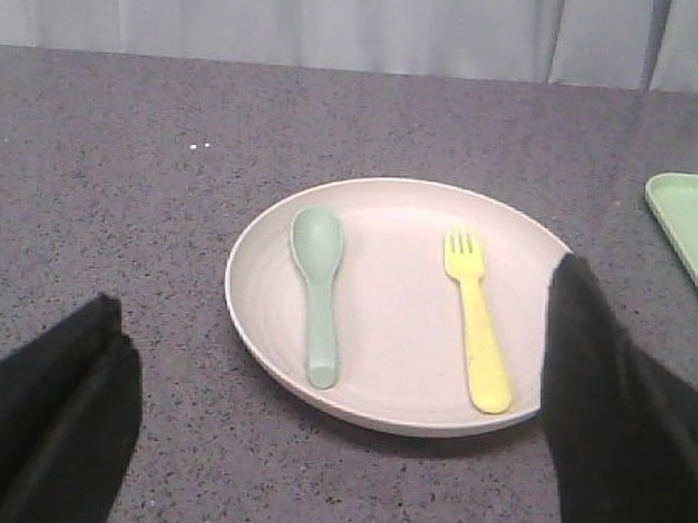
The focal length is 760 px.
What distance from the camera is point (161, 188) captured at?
0.576m

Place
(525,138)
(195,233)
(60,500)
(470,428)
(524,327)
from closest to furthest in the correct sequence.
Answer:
1. (60,500)
2. (470,428)
3. (524,327)
4. (195,233)
5. (525,138)

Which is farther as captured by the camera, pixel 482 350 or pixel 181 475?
pixel 482 350

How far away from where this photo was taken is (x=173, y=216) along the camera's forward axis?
1.800 feet

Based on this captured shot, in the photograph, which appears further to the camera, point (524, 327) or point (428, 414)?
point (524, 327)

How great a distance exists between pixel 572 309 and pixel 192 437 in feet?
1.064

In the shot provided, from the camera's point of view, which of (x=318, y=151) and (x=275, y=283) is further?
(x=318, y=151)

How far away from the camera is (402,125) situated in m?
0.686

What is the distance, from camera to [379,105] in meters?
0.718

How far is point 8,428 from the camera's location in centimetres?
8.0

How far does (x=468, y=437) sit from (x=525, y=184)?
0.889 ft

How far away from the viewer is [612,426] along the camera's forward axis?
3.69 inches

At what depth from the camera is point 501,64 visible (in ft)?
2.547

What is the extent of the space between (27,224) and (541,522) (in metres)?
0.381

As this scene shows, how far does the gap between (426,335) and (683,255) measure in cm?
20.4

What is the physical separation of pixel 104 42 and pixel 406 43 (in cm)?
31.1

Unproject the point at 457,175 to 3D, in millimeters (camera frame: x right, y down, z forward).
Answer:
(90, -72, 622)

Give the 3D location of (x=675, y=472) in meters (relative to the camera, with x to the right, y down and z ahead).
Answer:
(0.034, 0.022, 0.081)

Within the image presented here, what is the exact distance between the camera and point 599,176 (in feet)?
2.082

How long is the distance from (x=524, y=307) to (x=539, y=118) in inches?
11.65

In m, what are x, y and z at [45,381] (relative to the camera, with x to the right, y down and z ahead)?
(-0.034, 0.013, 0.087)

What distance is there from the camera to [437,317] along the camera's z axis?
479 millimetres

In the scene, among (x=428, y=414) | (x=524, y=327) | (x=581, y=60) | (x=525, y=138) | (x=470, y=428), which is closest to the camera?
(x=470, y=428)
